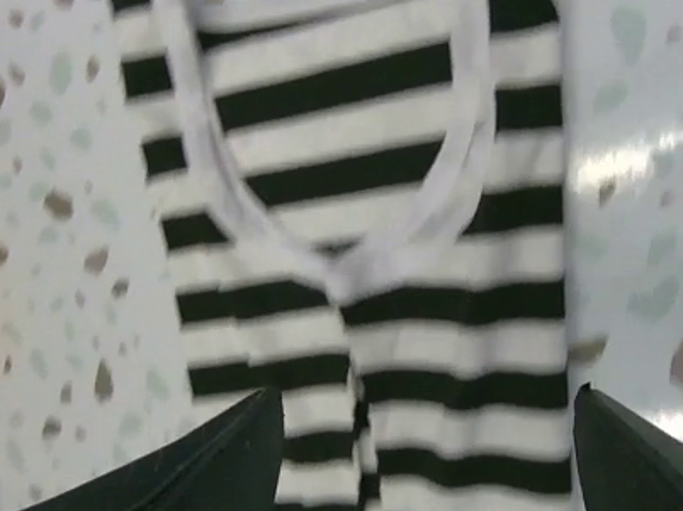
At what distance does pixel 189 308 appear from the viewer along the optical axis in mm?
363

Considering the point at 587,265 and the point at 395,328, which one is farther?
the point at 395,328

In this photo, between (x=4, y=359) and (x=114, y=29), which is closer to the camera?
(x=114, y=29)

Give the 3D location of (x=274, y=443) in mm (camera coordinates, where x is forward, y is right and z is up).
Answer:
(140, -14, -40)

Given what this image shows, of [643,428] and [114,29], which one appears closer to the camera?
[643,428]

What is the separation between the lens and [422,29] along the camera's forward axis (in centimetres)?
28.7

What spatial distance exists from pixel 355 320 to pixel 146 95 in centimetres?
15.5

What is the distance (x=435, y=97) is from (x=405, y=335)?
0.106 metres

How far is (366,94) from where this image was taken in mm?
302

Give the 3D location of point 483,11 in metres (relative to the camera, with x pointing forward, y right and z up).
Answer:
(0.275, 0.058, 0.098)

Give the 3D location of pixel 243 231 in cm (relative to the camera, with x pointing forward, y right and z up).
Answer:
(34.1, -4.7, 1.1)

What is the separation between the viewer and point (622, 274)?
0.259 meters

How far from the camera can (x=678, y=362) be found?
9.91 inches

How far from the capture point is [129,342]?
0.386 m

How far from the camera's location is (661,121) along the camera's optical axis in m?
0.247

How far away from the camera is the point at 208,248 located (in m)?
0.353

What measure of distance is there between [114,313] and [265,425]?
279mm

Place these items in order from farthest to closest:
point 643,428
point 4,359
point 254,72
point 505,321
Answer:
point 4,359 → point 254,72 → point 505,321 → point 643,428

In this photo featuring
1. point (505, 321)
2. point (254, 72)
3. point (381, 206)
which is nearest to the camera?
point (505, 321)

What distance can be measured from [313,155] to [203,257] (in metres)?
0.083

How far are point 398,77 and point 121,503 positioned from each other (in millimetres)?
242

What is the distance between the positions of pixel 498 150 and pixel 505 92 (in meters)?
0.023

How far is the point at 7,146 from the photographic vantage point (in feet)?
1.339
